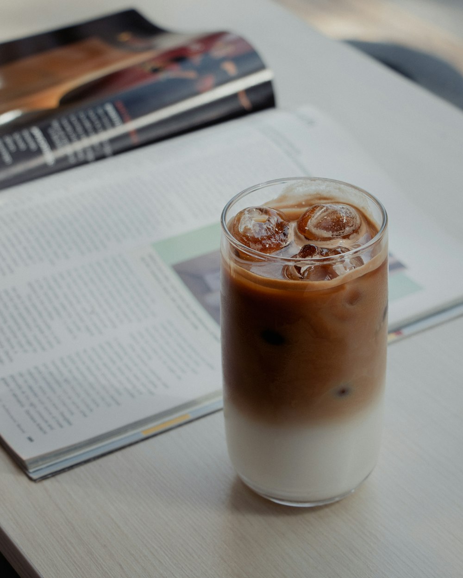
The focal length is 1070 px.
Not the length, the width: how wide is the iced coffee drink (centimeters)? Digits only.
7
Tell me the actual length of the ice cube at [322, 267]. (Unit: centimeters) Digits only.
3
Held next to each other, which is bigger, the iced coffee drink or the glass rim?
iced coffee drink
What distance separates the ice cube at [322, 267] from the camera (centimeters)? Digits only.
44
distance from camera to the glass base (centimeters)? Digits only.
50
